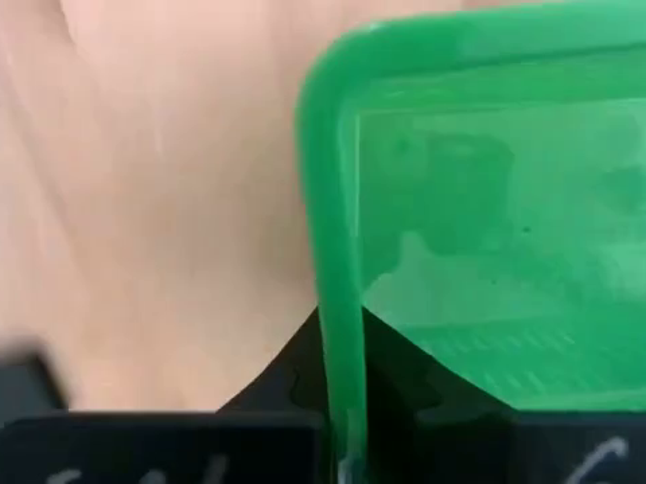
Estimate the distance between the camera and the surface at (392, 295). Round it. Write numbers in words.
twelve centimetres
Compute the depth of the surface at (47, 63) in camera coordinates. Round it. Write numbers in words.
ten centimetres
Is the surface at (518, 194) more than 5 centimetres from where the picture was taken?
yes
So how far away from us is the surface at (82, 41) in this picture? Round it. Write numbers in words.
ten centimetres
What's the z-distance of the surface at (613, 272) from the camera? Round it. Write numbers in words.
twelve centimetres
